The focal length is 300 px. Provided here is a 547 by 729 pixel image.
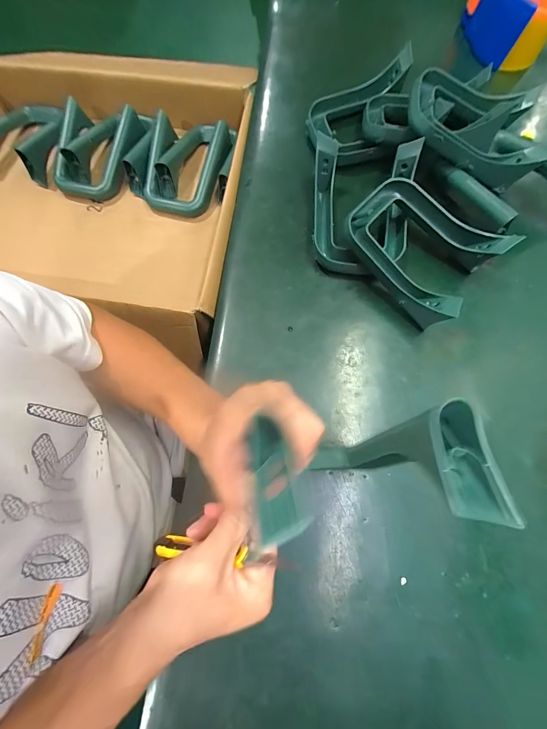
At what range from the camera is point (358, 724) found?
0.257 metres

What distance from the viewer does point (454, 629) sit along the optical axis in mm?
272

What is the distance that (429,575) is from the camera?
28.8cm

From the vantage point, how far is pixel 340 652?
276 mm

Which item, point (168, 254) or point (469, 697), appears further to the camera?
point (168, 254)

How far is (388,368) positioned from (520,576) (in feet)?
0.744

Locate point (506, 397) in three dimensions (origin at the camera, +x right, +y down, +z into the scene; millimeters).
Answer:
(259, 36, 335)

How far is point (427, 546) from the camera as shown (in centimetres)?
29.4

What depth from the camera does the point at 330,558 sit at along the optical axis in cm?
29.4

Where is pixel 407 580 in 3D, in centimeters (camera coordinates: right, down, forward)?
(12.8, 20.7, 28.9)

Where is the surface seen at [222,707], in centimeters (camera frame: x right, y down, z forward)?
(-4.5, 30.6, 26.9)

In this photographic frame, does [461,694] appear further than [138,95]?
No

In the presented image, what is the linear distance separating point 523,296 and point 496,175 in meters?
0.156

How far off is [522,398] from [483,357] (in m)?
0.059

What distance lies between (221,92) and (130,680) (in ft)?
2.383

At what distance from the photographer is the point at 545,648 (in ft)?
0.877

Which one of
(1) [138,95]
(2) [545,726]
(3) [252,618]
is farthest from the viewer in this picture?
(1) [138,95]

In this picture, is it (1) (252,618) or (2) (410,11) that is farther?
(2) (410,11)

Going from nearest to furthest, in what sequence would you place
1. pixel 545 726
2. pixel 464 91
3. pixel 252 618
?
pixel 252 618 < pixel 545 726 < pixel 464 91

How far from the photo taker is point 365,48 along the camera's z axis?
582 millimetres

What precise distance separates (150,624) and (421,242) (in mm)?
474

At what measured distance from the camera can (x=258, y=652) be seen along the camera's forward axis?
0.923 ft

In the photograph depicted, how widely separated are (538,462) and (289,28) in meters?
0.759
